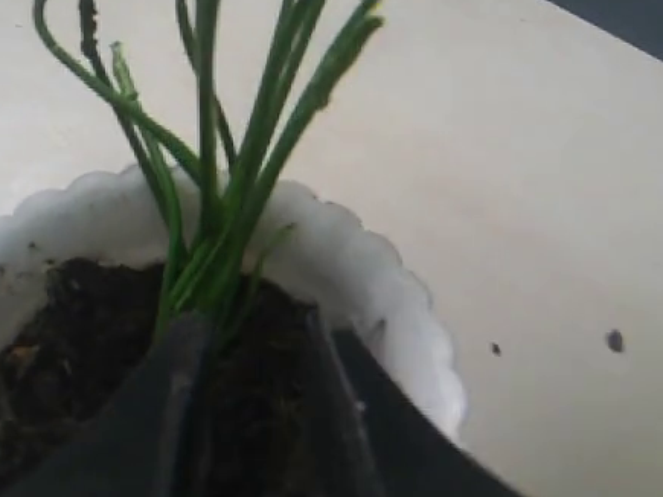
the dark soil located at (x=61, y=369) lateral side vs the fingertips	Left.
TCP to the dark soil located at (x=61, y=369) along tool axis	48mm.
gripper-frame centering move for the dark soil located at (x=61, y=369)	Left 46mm and down 34mm.
